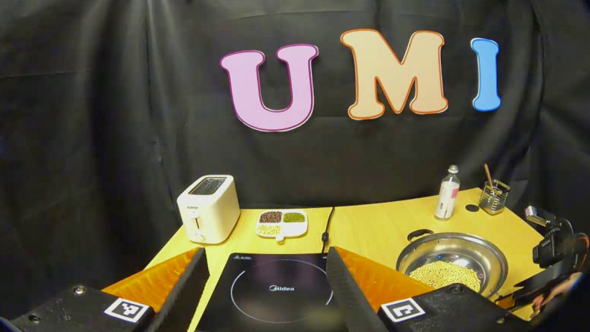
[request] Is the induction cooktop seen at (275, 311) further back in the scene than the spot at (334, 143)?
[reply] nope
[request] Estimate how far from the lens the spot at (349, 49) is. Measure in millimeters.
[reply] 674 mm
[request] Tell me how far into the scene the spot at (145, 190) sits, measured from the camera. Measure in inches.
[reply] 31.9 in
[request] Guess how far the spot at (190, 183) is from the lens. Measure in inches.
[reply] 34.8 in
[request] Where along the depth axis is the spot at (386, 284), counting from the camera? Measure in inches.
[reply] 4.0 in
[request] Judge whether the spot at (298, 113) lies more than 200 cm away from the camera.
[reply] nope
